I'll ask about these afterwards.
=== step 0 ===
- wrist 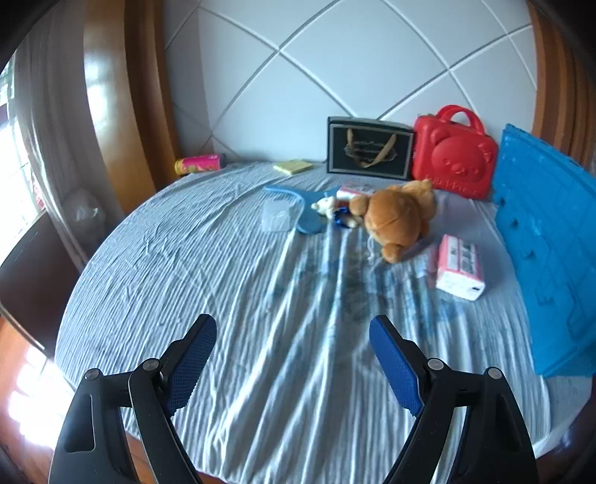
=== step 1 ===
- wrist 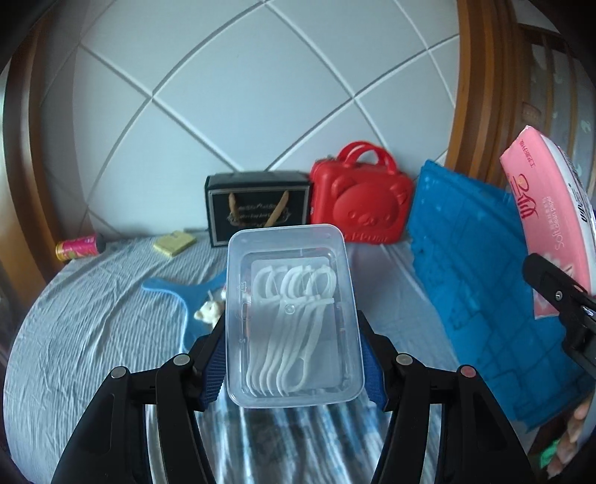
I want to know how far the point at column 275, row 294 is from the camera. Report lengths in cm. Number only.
12.5

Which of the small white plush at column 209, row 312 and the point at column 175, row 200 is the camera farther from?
point at column 175, row 200

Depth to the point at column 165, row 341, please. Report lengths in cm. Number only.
35.6

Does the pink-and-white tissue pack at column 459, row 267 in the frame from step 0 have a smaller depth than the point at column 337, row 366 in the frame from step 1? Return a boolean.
false

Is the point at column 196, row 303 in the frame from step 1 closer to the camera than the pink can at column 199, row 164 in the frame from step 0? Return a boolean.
true

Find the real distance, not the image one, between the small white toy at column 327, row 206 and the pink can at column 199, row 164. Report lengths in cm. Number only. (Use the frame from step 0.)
54.2

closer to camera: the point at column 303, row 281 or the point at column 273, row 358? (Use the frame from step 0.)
point at column 273, row 358

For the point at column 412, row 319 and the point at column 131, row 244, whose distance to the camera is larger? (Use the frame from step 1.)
point at column 131, row 244

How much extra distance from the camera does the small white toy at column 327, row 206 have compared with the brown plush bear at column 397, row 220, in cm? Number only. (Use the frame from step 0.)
12.4

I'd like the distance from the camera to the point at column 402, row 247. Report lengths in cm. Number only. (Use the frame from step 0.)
38.5

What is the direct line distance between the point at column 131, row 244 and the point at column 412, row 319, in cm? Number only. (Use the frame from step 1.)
80.2

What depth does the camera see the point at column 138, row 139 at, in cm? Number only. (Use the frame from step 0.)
65.6

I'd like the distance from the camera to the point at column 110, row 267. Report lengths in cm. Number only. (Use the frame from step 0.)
42.4

